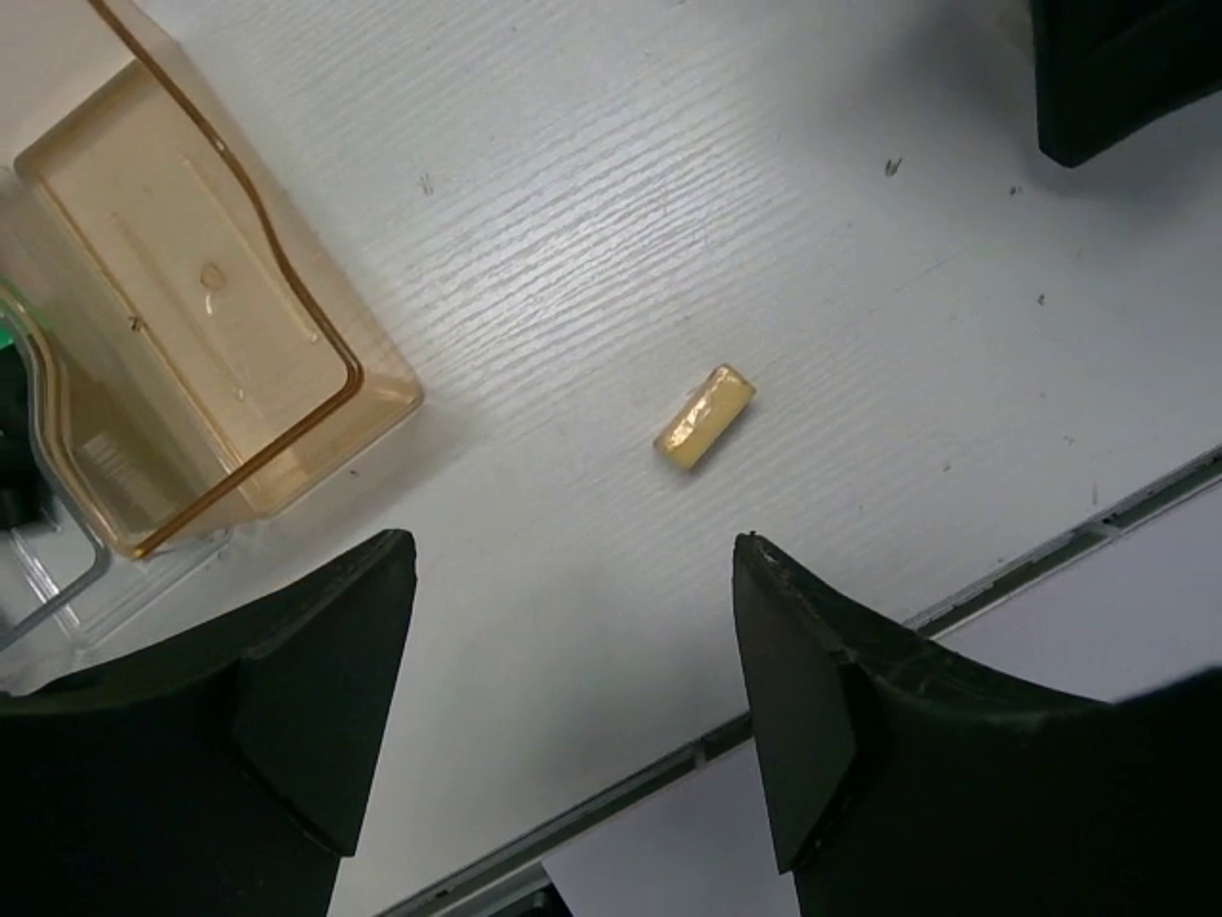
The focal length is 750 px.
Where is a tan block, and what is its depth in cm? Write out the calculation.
Position in the image: (705, 419)
Endpoints: (667, 461), (741, 374)
Size in the image = √((741 - 667)² + (461 - 374)²) = 114 px
Actual size ≈ 3.4 cm
Distance = focal length × actual size / size in the image = 750 × 3.4 / 114 = 22.4 cm
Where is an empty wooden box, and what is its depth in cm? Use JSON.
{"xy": [193, 308], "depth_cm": 25.3}
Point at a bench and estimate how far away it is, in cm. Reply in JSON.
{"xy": [575, 191], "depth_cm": 24.3}
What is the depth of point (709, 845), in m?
0.244
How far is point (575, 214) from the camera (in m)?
0.244
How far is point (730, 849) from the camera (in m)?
0.243
